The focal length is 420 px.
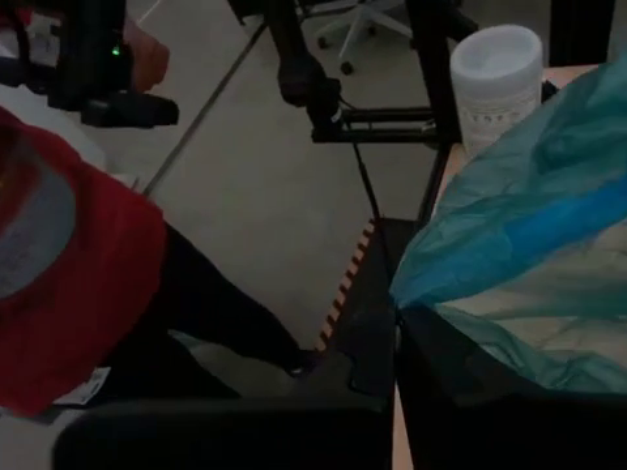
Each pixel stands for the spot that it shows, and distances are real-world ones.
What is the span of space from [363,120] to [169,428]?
35.05 inches

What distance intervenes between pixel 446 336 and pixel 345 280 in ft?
5.931

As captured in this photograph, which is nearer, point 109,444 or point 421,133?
point 109,444

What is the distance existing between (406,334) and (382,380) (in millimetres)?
20

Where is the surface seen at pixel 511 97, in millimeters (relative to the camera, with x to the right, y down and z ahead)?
(241, -168, 487)

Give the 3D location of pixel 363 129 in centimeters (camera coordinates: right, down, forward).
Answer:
(10.6, -21.7, 86.4)

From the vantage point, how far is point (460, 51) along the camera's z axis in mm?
515

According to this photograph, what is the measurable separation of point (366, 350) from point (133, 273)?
2.801 feet

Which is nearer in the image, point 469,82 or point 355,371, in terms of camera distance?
point 355,371

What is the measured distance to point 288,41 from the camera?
2.422 feet

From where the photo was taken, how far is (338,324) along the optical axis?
1674 millimetres

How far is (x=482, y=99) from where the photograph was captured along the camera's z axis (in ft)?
1.639

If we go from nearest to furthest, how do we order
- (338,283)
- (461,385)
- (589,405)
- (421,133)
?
(589,405) < (461,385) < (421,133) < (338,283)

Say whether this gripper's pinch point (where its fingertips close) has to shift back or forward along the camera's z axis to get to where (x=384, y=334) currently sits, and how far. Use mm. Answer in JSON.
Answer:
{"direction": "back", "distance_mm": 31}

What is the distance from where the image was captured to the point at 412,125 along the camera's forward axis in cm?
81.1

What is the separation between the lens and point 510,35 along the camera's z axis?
492 mm

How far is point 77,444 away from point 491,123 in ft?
1.863

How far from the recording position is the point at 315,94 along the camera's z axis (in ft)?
2.664

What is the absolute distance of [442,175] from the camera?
71.1 centimetres

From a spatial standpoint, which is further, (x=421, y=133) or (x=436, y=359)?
(x=421, y=133)

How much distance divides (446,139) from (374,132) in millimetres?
168

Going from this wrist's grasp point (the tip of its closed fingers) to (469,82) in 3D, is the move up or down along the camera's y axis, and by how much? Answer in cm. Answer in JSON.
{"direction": "up", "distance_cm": 20.4}

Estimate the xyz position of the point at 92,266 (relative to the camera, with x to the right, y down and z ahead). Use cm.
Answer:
(-38.0, 5.6, 76.7)

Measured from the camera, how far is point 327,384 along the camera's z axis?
61 millimetres

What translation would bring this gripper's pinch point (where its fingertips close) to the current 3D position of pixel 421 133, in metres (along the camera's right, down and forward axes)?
(0.181, -0.209, 0.665)

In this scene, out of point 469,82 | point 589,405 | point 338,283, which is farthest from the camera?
point 338,283

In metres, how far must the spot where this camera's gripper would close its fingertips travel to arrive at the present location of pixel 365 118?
0.814
